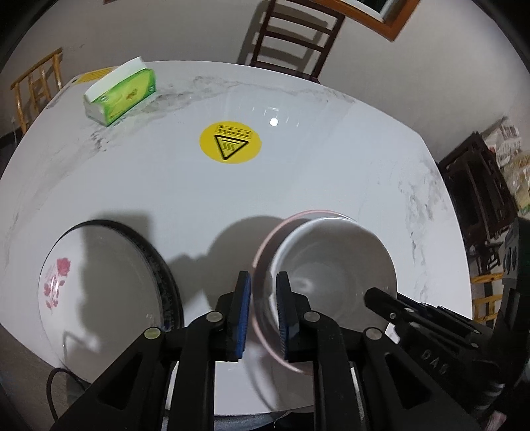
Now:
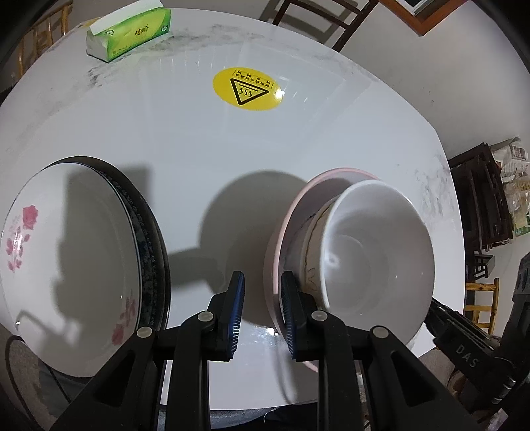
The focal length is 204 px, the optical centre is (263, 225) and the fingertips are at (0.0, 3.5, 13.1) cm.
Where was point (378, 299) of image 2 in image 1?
[350, 314]
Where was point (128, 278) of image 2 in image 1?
[151, 311]
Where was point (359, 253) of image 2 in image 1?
[329, 275]
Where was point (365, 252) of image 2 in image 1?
[334, 274]
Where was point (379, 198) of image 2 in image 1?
[334, 229]
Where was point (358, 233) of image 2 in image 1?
[324, 258]
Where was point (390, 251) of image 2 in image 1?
[355, 271]
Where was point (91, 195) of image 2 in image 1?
[112, 246]
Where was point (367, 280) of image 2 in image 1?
[337, 298]
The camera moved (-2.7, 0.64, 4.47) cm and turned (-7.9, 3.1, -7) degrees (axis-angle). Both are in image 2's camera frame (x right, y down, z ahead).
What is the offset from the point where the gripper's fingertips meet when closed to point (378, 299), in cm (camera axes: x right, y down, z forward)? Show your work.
In image 1: (350, 314)
Lens distortion: too large to triangulate
Estimated depth ≈ 14.1 cm
Right of the camera ≈ 9.5 cm
Down from the camera ≈ 6.1 cm
From the fingertips = (right, down, depth) - fingertips = (9.5, 6.1, 14.1) - (0.0, 3.5, 13.1) = (9.5, 2.6, 1.0) cm
Between the fingers? no
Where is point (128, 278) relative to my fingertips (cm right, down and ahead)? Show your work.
In image 1: (151, 311)
Lens distortion: too large to triangulate
Estimated depth ≈ 11.6 cm
Right of the camera ≈ -9.5 cm
Down from the camera ≈ 3.7 cm
From the fingertips = (right, down, depth) - fingertips = (-9.5, 3.7, 11.6) - (0.0, 3.5, 13.1) = (-9.5, 0.2, -1.5) cm
Between the fingers? no
